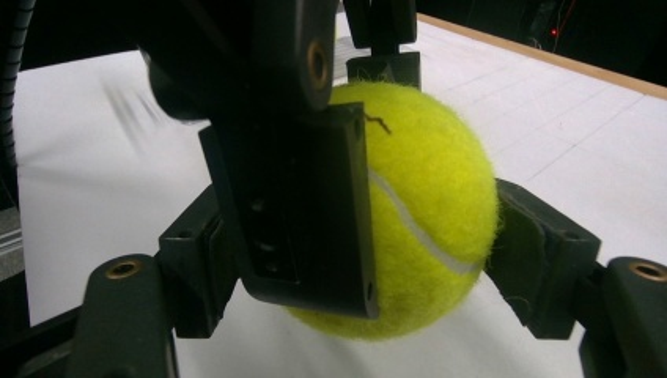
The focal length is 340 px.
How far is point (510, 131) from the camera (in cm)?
27.5
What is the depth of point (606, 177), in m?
0.232
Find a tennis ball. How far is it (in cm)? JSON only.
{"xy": [434, 197], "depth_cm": 6.4}
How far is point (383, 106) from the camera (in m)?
0.070
